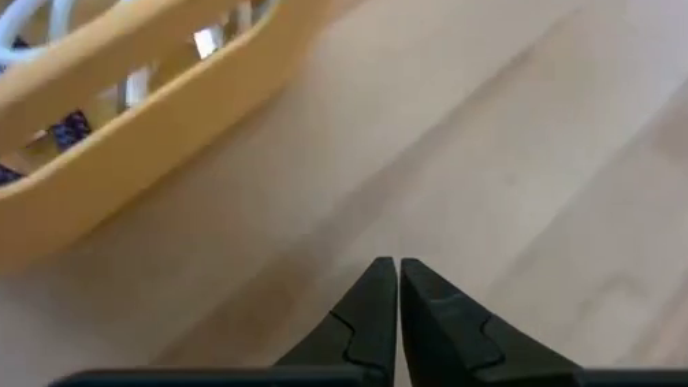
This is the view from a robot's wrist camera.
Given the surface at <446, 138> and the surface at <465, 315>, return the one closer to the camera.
The surface at <465, 315>.
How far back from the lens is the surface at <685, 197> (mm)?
~147 millimeters.
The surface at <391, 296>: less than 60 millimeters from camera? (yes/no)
No.
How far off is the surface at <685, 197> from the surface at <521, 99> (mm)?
~68 millimeters.
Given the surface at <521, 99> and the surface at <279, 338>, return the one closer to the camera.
The surface at <279, 338>.
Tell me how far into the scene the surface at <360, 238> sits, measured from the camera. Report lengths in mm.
~125 millimeters.
